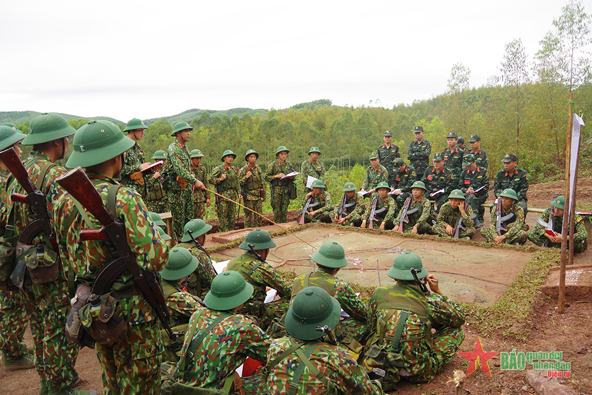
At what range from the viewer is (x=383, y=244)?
24.1ft

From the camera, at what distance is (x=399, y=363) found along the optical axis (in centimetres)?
315

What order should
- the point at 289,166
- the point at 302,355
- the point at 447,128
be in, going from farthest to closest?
the point at 447,128 > the point at 289,166 > the point at 302,355

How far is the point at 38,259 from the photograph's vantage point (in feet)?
9.71

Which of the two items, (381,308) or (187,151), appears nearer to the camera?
(381,308)

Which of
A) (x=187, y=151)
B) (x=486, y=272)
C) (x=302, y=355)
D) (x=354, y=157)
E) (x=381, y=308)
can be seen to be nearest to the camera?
(x=302, y=355)

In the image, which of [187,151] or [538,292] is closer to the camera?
[538,292]

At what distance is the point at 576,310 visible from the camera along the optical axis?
4.39 m

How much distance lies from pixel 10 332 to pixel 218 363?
240 centimetres

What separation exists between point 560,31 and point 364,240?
47.6 feet

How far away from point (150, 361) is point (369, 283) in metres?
3.71

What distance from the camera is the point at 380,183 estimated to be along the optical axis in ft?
29.0

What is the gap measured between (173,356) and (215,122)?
30.8 metres

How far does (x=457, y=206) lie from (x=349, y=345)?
554cm

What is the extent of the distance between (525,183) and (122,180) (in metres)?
8.14

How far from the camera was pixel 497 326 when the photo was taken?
13.2 feet

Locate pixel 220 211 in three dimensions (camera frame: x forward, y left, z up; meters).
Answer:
(9.59, 1.91, -0.36)

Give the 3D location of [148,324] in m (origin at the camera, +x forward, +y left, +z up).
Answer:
(2.46, 0.95, -0.82)

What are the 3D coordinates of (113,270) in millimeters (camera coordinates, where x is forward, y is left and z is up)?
(2287, 1100, -442)

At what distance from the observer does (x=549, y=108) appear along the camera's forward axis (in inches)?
617

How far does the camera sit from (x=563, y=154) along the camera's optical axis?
15.5 metres

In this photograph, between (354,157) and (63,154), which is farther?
(354,157)

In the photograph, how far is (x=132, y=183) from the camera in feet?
21.3
